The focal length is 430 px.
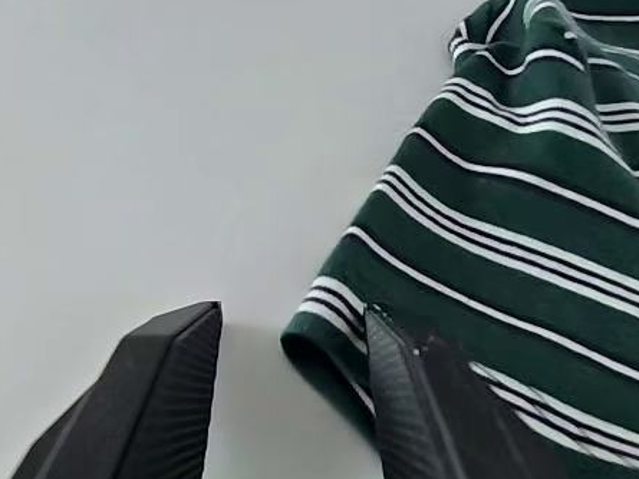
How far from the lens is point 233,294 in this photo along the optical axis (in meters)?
0.107

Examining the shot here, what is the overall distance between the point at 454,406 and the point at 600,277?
8.2 cm

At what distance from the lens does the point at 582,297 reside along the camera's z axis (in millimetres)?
115

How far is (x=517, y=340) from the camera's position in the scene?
0.363ft

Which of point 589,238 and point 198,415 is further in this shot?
point 589,238

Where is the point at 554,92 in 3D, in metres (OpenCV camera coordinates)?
(0.072, -0.044, 0.142)

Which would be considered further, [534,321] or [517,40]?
[517,40]

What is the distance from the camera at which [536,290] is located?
0.379 feet

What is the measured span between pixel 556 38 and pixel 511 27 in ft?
0.061

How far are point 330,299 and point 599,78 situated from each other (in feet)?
0.418

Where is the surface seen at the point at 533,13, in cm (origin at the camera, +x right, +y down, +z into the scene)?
(7.1, -7.4, 15.7)

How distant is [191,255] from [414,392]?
6.9 cm

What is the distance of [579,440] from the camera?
10.2cm

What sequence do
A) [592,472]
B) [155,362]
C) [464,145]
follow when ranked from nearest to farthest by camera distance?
[155,362] → [592,472] → [464,145]

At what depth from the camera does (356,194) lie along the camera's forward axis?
0.432ft

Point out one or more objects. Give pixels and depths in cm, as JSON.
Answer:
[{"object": "T-shirt", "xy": [532, 243], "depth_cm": 12.2}]

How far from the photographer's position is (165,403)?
2.47 inches

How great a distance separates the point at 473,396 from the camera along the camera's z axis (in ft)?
0.198
